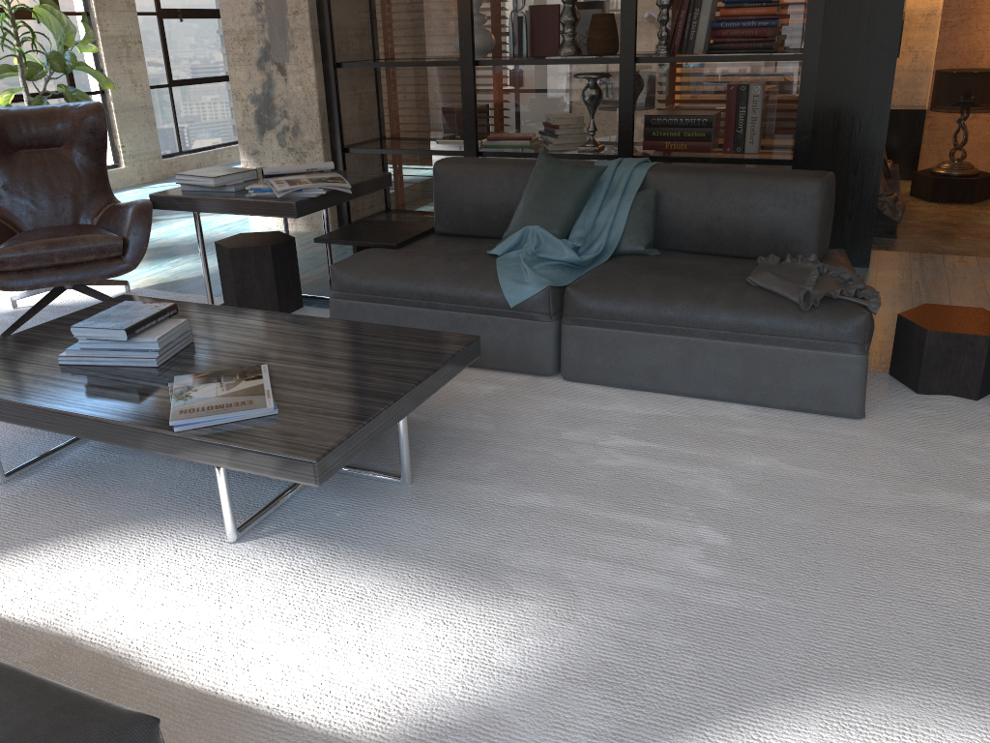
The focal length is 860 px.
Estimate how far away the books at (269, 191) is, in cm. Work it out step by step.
Edge pixels: (249, 193), (324, 191)
Real span ≈ 33.3 cm
Apparent span = √((324 − 249)² + (193 − 191)²) = 75 px
Depth = focal length × real span ÷ apparent span = 860 × 33.3 ÷ 75 = 381.8 cm
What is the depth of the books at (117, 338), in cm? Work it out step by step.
Edge pixels: (71, 331), (193, 335)
Real span ≈ 37.7 cm
Apparent span = √((193 − 71)² + (335 − 331)²) = 122 px
Depth = focal length × real span ÷ apparent span = 860 × 37.7 ÷ 122 = 265.8 cm
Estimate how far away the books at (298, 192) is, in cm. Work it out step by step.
Edge pixels: (249, 196), (326, 191)
Real span ≈ 33.6 cm
Apparent span = √((326 − 249)² + (196 − 191)²) = 77 px
Depth = focal length × real span ÷ apparent span = 860 × 33.6 ÷ 77 = 375.3 cm
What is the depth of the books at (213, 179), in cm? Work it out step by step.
Edge pixels: (175, 178), (263, 178)
Real span ≈ 40.3 cm
Apparent span = 263 − 175 = 88 px
Depth = focal length × real span ÷ apparent span = 860 × 40.3 ÷ 88 = 393.8 cm
